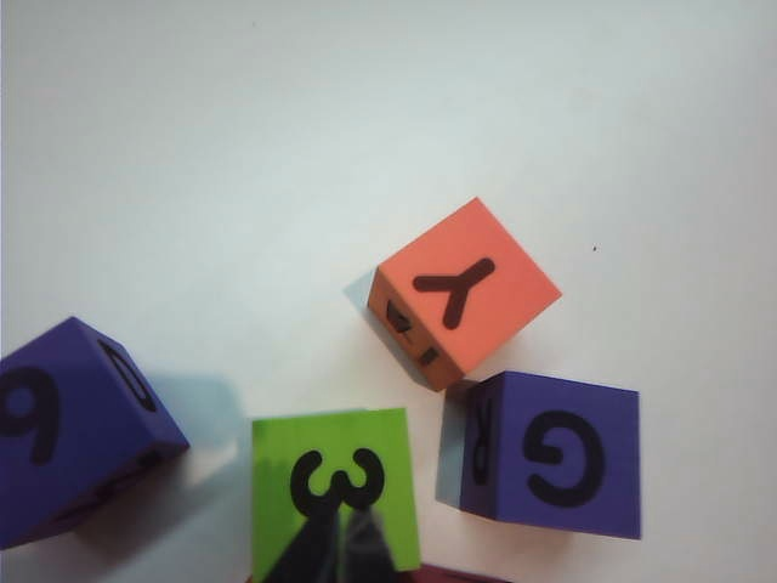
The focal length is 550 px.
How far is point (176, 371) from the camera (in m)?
0.228
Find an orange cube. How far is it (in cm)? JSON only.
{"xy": [463, 288], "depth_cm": 20.2}
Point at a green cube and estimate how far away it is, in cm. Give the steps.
Location: (373, 436)
Edge pixels: (253, 500), (411, 488)
Apparent size = √((411 - 253)² + (500 - 488)²) = 158 px
Actual size ≈ 5.0 cm
Depth = focal length · actual size / apparent size = 550 · 5.0 / 158 = 17.4 cm
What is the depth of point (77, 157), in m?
0.251
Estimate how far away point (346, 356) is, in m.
0.240
